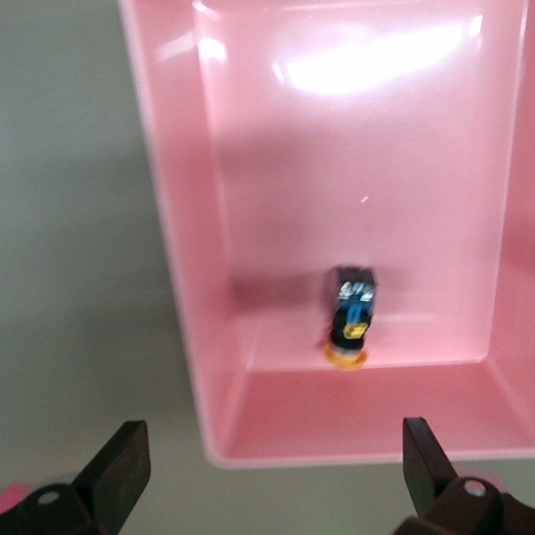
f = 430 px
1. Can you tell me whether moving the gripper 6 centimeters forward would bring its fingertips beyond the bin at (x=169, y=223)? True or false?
False
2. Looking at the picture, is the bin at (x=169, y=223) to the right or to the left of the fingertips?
Left
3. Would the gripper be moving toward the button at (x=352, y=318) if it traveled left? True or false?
False
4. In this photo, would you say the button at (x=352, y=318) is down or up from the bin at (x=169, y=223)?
Down
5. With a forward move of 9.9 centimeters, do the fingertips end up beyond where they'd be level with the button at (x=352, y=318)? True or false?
False
